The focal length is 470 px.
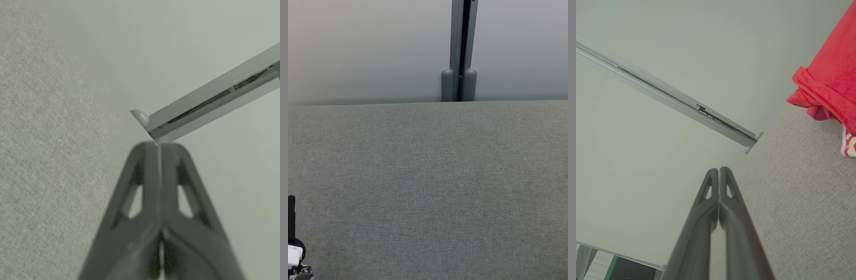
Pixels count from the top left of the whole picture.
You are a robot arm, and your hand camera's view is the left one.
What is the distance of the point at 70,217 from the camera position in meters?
0.293

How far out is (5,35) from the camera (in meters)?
0.334

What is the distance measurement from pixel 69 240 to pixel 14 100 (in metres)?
0.096

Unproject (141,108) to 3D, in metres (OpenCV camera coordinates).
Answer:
(0.005, -0.057, 0.836)

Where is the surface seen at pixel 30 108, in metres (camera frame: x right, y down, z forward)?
(-0.071, -0.021, 0.313)

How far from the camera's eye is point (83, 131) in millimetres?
360

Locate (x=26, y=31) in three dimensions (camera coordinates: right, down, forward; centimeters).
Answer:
(-8.8, -8.5, 36.7)

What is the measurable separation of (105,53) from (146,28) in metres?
0.084

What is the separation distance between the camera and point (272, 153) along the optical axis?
0.854 m

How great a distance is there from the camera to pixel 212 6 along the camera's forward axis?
2.360ft

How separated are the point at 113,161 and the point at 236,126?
0.498 metres

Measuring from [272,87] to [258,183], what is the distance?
206mm

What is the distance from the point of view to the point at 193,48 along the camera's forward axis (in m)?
0.761

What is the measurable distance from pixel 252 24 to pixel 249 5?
0.032 m

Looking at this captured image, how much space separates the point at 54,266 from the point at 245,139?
63.6cm

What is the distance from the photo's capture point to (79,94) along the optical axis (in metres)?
0.391

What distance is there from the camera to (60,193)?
0.965 feet

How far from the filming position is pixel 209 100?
818 millimetres
